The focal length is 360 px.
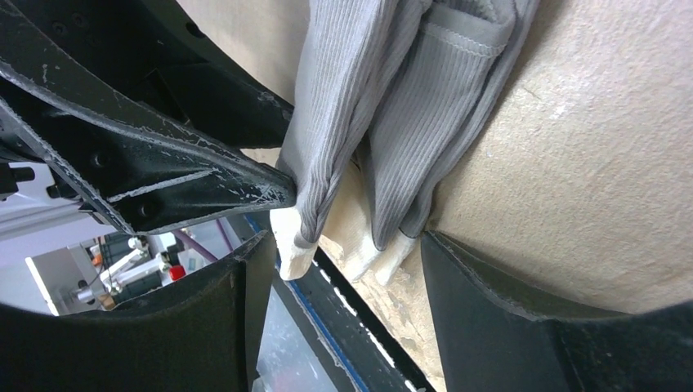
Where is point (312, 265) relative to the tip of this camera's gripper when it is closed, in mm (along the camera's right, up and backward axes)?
(-29, -33, -120)

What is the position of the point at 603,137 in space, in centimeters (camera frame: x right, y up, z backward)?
(6.1, 1.6, -8.6)

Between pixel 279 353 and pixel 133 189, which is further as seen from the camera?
pixel 279 353

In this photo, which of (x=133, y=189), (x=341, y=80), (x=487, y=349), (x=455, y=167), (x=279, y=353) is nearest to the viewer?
(x=487, y=349)

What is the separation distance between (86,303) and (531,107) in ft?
4.467

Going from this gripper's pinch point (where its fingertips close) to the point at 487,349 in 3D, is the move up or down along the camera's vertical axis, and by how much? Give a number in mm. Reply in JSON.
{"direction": "down", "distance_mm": 18}

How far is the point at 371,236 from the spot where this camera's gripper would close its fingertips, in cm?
0.9

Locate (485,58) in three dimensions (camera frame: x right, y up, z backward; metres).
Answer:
(0.035, 0.038, -0.094)

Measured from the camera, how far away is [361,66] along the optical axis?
0.331 feet

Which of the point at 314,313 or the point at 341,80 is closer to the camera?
the point at 341,80

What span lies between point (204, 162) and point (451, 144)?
0.094m

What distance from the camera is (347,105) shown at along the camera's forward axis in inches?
4.29

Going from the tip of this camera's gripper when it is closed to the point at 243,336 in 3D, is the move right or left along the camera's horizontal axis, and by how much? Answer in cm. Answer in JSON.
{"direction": "left", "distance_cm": 3.1}

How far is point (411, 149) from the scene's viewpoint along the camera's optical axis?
0.121m

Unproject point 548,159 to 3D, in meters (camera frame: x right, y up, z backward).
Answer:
(0.055, 0.012, -0.099)

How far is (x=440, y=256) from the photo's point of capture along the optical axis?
0.119m

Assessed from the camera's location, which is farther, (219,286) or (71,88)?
(71,88)

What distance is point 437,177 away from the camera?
0.418 ft

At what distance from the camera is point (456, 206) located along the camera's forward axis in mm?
134

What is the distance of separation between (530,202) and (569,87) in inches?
1.38

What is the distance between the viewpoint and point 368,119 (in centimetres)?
11.5

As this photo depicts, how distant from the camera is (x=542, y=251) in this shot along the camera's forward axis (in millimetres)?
110

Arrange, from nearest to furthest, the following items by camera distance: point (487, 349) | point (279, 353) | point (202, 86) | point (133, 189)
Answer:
point (487, 349) → point (133, 189) → point (202, 86) → point (279, 353)

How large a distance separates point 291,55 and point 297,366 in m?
0.338

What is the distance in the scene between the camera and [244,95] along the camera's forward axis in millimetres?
172

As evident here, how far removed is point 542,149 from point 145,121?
13.4 centimetres

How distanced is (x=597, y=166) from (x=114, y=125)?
15.1 cm
